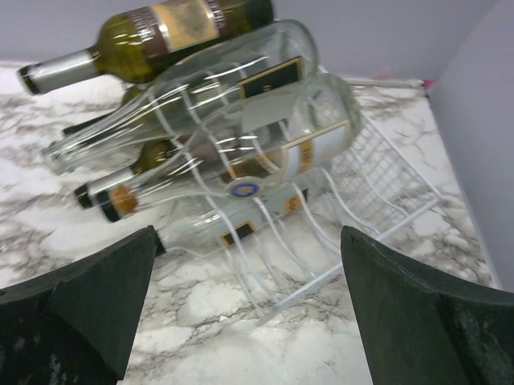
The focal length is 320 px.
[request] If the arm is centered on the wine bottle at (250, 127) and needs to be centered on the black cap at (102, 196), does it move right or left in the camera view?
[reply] left
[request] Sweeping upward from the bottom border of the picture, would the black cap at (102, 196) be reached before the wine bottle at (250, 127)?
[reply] yes
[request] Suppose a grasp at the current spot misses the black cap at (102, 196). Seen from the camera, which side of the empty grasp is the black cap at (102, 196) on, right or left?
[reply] left
